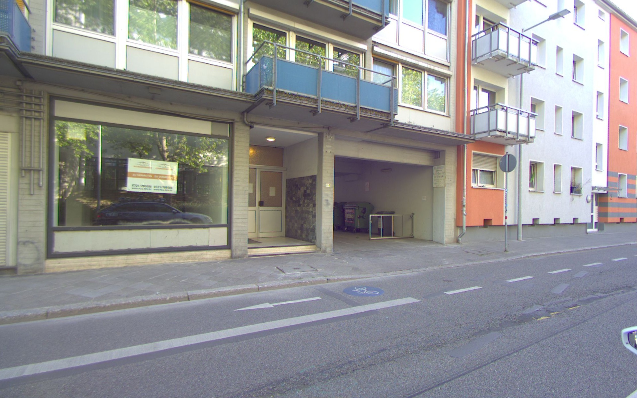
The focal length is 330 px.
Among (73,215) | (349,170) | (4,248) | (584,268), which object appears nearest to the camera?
(4,248)

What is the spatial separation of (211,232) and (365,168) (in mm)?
9915

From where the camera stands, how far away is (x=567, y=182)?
1671 cm

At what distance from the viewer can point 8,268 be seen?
20.0ft

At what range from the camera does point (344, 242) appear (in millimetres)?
10775

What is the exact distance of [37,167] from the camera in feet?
20.5

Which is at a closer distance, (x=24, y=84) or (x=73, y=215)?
(x=24, y=84)

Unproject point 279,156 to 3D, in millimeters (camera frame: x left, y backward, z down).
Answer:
(1477, -11732, -1567)

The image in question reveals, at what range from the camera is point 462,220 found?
12.4m

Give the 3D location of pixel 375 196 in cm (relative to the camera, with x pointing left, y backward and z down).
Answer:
(-260, -1566, -20)

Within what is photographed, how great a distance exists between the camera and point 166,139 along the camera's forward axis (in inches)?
344

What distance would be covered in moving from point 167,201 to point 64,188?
9.59 metres

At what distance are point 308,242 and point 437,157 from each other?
6181 millimetres

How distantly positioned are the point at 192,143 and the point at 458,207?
9448mm

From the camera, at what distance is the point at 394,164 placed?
14500 mm

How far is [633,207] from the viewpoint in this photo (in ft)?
69.0

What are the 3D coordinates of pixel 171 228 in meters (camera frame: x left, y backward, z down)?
(3.46, -7.57, 0.61)

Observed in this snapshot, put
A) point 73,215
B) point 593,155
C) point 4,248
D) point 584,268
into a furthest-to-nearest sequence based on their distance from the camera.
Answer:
1. point 593,155
2. point 73,215
3. point 584,268
4. point 4,248

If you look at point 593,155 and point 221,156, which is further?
point 593,155

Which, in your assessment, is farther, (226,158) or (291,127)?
(291,127)

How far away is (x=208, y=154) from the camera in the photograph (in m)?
9.86

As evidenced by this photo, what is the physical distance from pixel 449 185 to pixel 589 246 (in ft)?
19.2

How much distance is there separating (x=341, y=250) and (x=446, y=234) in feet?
15.7
